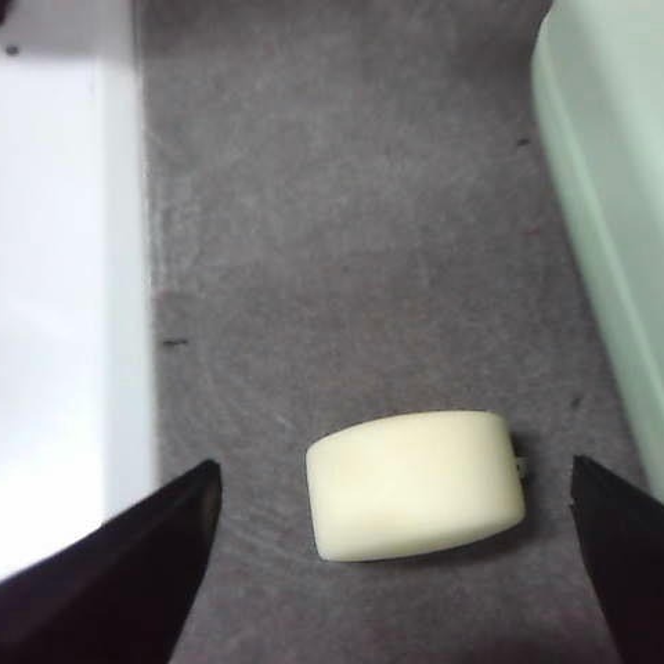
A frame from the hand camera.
how much further does the gripper need to advance to be level with the smooth bun near [415, 484]
1.4 in
What's the planar correction from the current tool axis to the smooth bun near [415, 484]?
Right by 0.2 in, down by 1.0 in
